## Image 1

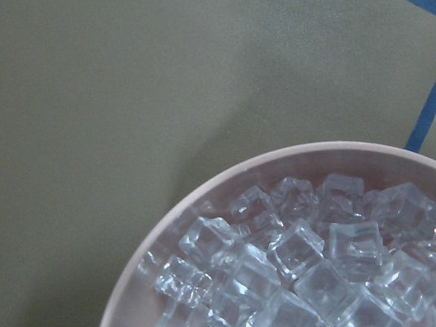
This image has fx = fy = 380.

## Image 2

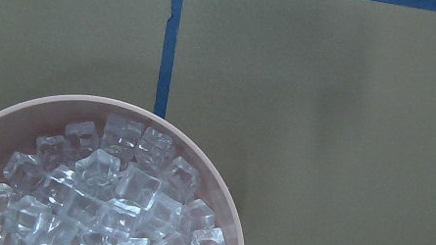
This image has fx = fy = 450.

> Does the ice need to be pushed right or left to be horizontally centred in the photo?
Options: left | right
right
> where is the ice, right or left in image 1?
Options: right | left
right
